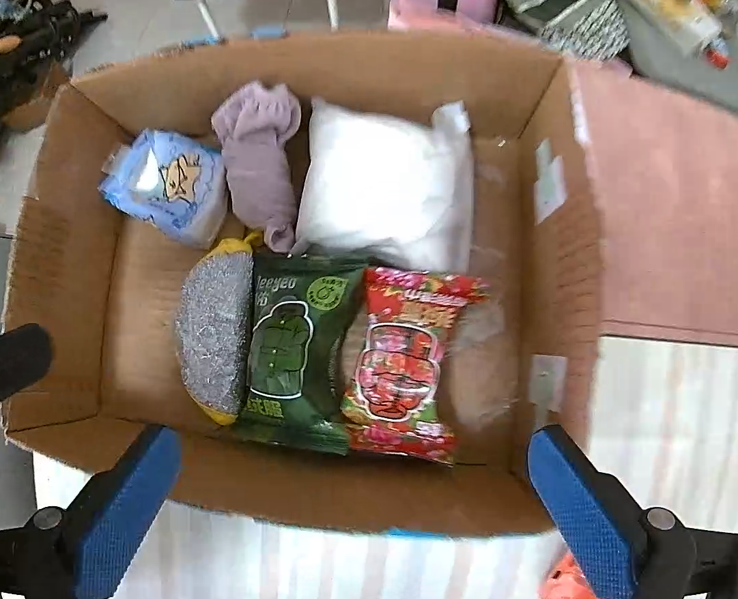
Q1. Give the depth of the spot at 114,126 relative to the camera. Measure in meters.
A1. 0.282

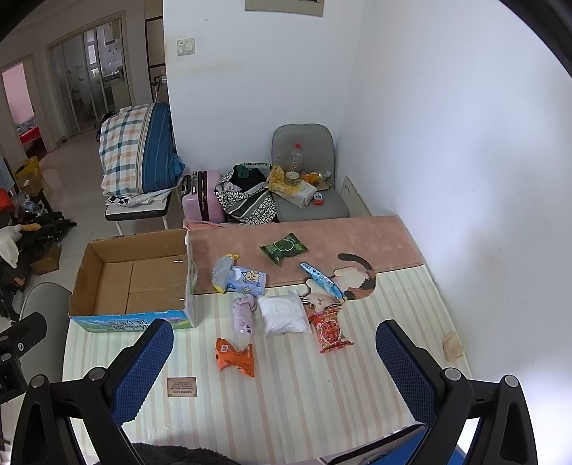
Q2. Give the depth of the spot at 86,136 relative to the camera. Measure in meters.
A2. 3.022

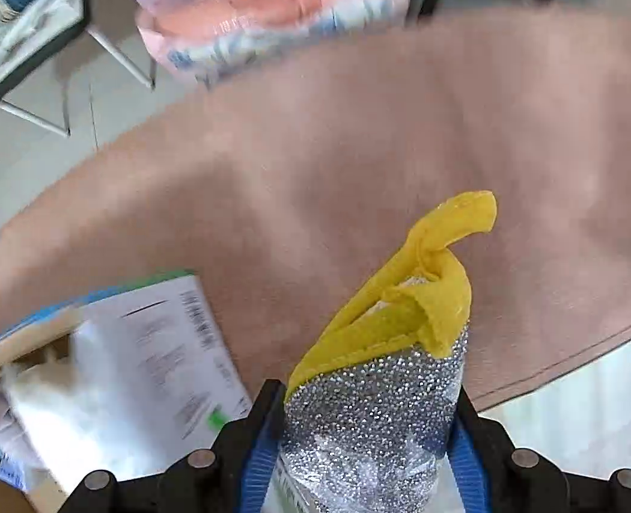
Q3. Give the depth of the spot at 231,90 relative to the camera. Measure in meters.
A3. 0.198

